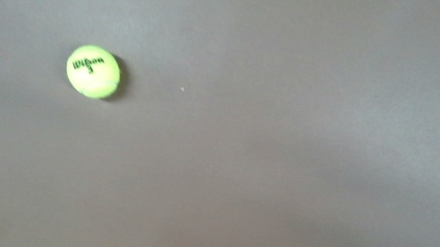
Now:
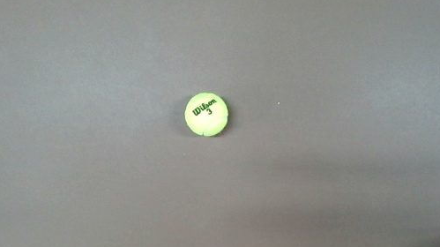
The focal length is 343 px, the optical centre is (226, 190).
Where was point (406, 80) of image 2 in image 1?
[322, 114]
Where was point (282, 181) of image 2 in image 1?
[162, 172]
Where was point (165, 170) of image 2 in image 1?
[38, 117]
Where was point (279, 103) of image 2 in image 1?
[182, 89]
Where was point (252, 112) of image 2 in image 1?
[151, 88]
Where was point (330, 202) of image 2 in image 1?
[205, 211]
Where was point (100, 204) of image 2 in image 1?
out of view
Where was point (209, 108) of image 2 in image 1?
[91, 66]
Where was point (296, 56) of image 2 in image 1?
[216, 45]
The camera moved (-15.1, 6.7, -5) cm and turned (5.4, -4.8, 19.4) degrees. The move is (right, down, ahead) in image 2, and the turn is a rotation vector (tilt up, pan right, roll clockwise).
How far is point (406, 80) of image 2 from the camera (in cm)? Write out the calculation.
Same point in image 1: (322, 114)
Lens distortion: small
Without the rotation = (322, 114) rotated by (-5.4, 4.8, -19.4) degrees = (325, 113)
Disparity in x = 325 - 406 = -81 px
Pixels from centre = 325 - 226 = 99 px
Depth = (focal length · move right - pixels from centre · move ahead) / disparity = (343 · (-15.1) - 99 · (-5)) / (-81) = (-5179.3 - (-495)) / (-81) = -4684.3 / (-81) = 57.8 cm
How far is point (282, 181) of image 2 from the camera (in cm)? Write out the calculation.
Same point in image 1: (162, 172)
Lens distortion: small
Without the rotation = (162, 172) rotated by (-5.4, 4.8, -19.4) degrees = (194, 221)
Disparity in x = 194 - 282 = -88 px
Pixels from centre = 194 - 226 = -32 px
Depth = (focal length · move right - pixels from centre · move ahead) / disparity = (343 · (-15.1) - (-32) · (-5)) / (-88) = (-5179.3 - 160) / (-88) = -5339.3 / (-88) = 60.7 cm
